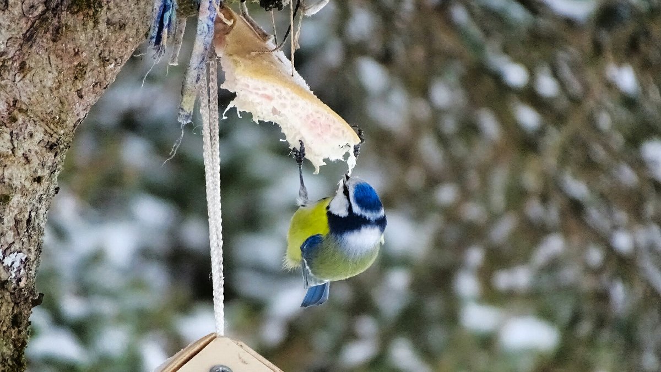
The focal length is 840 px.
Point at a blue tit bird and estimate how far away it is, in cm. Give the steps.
Position in the image: (333, 234)
Endpoints: (307, 306), (357, 149)
Span in the image = √((357 − 307)² + (306 − 149)²) = 165 px
Actual span ≈ 13.1 cm
Distance = focal length × actual span ÷ span in the image = 840 × 13.1 ÷ 165 = 66.7 cm
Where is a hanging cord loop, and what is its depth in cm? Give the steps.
Position in the image: (212, 183)
Endpoints: (211, 52), (218, 335)
Span in the image = √((218 − 211)² + (335 − 52)²) = 283 px
Actual span ≈ 17.2 cm
Distance = focal length × actual span ÷ span in the image = 840 × 17.2 ÷ 283 = 51.1 cm
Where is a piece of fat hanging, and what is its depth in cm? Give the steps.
Position in the image: (278, 91)
Endpoints: (215, 25), (351, 169)
Span in the image = √((351 − 215)² + (169 − 25)²) = 198 px
Actual span ≈ 12.0 cm
Distance = focal length × actual span ÷ span in the image = 840 × 12.0 ÷ 198 = 50.9 cm
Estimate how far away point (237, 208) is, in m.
0.816
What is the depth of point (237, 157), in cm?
80.6
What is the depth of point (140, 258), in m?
0.794
